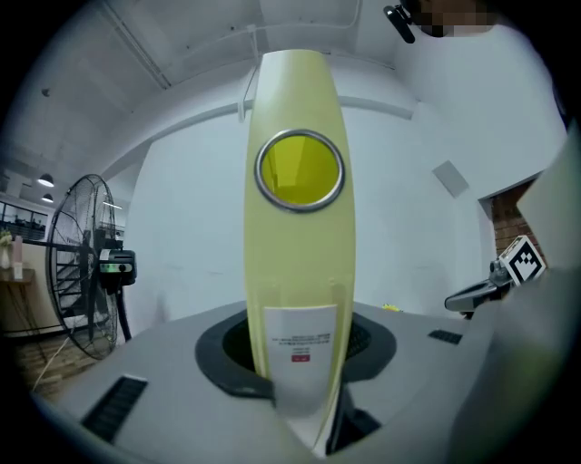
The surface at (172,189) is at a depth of 688 millimeters.
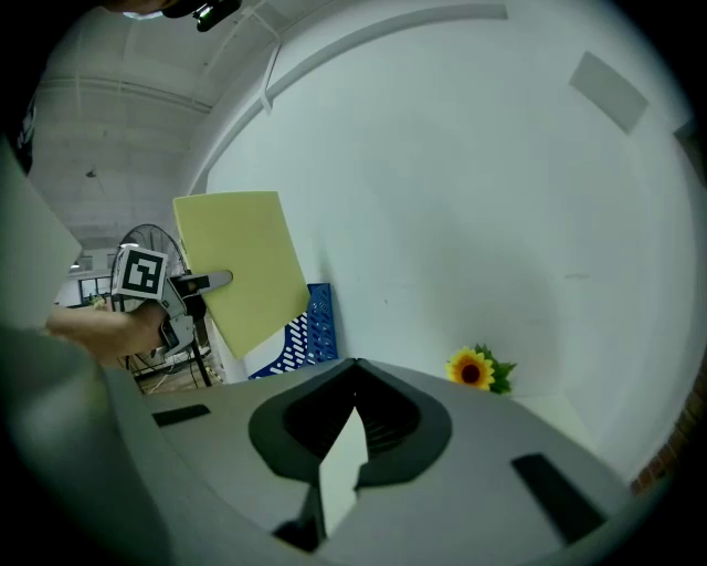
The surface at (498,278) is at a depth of 295 millimeters.
